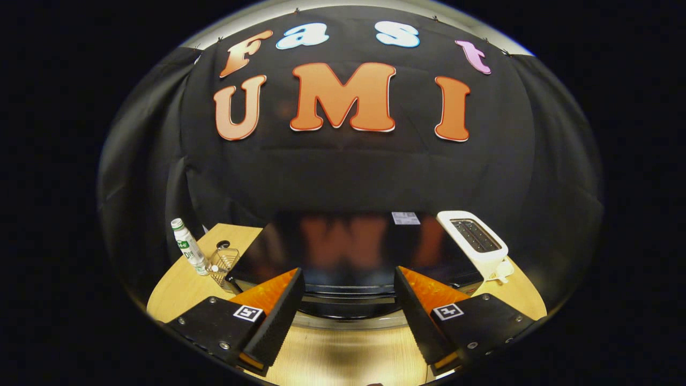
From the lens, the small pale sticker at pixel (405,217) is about two hundred ninety-two millimetres away.
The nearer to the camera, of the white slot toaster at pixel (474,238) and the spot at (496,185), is the white slot toaster at pixel (474,238).
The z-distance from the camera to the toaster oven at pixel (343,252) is two hundred nine millimetres.
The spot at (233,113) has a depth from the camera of four hundred ninety-five millimetres.
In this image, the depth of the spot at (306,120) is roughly five hundred three millimetres.
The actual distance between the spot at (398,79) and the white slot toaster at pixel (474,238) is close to five hundred sixty-seven millimetres.
